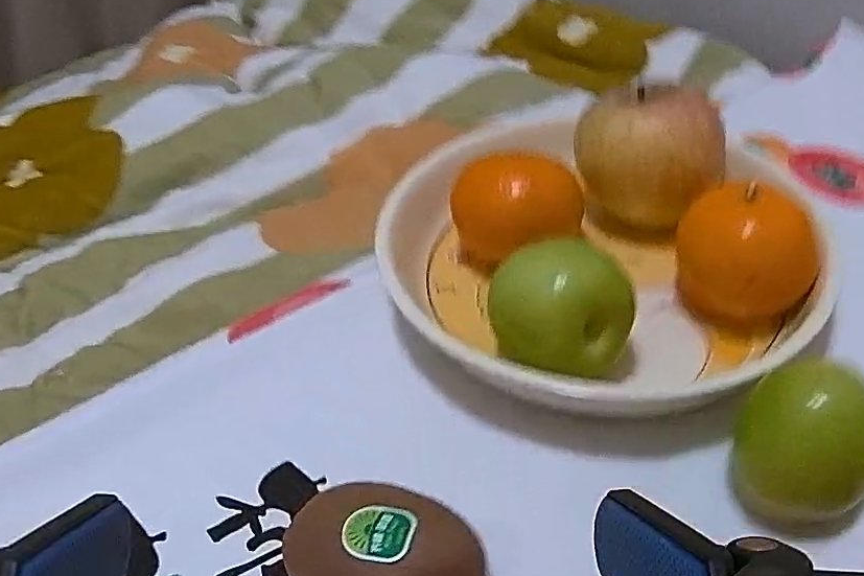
Horizontal move in the image needed to bring the brown kiwi to the green apple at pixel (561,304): right.
Considering only the image's vertical axis, the way the large orange at pixel (509,201) lies from the plate at pixel (672,347) is up.
Pushing the large orange at pixel (509,201) to the brown kiwi moves it, in depth from the camera, closer
For the plate at pixel (672,347) to be centred across the width of the image, it must move to the left.
The way the brown kiwi must go, vertically in the frame, to land at the large orange at pixel (509,201) is up.
Since the large orange at pixel (509,201) won't move, the plate at pixel (672,347) must go to the left in the image to meet it.
Vertical direction in the photo, the brown kiwi to the green apple: up.
